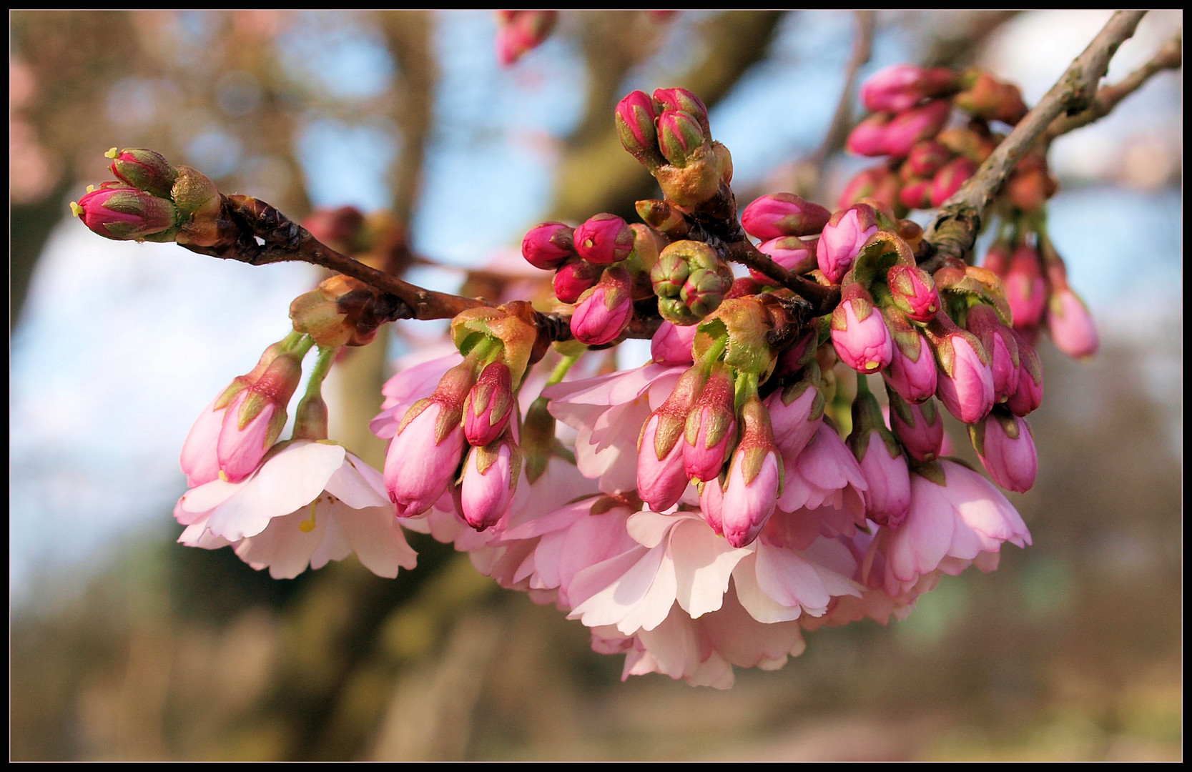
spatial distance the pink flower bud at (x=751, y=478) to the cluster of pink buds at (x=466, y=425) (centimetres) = 4.5
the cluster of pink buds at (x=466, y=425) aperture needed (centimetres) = 1.9
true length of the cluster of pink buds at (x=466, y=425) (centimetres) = 3.4
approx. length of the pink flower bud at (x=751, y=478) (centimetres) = 2.1
